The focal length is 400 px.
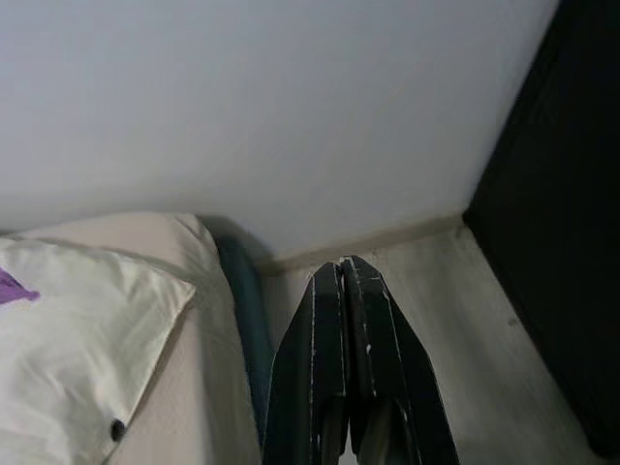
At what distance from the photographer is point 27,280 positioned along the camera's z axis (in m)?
0.413

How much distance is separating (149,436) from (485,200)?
666 millimetres

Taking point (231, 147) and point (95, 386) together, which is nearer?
point (95, 386)

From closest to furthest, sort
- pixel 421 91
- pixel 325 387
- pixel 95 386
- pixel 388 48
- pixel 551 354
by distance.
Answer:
pixel 325 387 < pixel 95 386 < pixel 388 48 < pixel 421 91 < pixel 551 354

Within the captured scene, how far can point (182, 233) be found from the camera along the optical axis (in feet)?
1.801

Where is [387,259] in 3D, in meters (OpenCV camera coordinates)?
(0.168, 0.059, 0.917)

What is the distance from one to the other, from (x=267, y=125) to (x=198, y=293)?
0.240 m

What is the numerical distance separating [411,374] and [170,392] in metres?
0.430

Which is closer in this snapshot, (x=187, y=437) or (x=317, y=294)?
(x=317, y=294)

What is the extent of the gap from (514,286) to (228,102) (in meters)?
0.615

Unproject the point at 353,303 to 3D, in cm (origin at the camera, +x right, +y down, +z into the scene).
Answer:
(0.8, 1.5, 8.4)

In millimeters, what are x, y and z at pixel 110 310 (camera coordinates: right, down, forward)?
(-214, 81, 419)

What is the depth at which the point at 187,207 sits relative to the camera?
657 millimetres

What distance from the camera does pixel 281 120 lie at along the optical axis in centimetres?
54.0

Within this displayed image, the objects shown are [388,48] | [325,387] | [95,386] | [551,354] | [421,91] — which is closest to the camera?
[325,387]

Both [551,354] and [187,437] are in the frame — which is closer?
[187,437]

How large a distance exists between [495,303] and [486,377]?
0.502 ft

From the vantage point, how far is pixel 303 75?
48.6cm

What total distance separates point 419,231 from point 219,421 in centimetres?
61.8

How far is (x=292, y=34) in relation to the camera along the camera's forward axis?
1.435 feet

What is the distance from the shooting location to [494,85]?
1.884ft

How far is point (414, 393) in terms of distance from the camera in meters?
0.066

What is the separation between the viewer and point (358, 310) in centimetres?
8.0
